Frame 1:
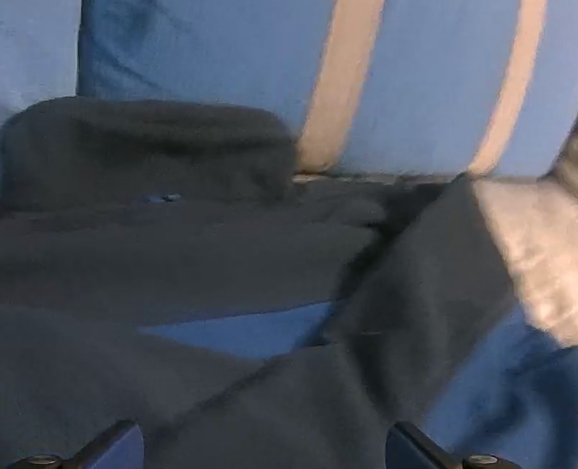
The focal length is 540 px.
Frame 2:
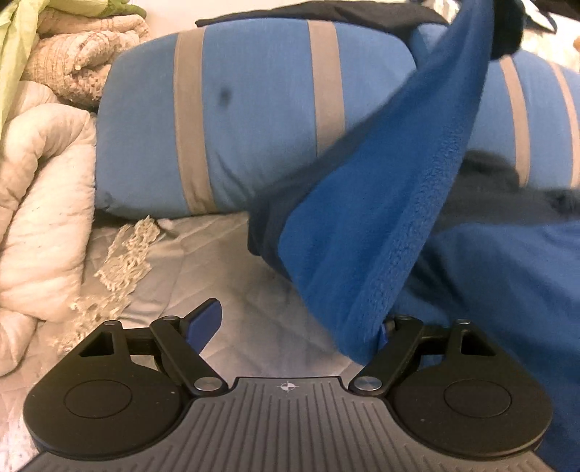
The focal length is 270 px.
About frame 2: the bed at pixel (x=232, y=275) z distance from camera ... 282mm
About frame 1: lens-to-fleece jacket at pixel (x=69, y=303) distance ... 228mm
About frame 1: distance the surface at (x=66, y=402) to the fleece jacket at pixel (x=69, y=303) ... 51mm
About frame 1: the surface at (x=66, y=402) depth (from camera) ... 193mm
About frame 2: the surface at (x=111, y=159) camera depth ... 315mm
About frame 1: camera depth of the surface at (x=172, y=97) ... 334mm
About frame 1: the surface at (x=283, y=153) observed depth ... 355mm
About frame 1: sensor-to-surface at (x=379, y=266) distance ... 338mm
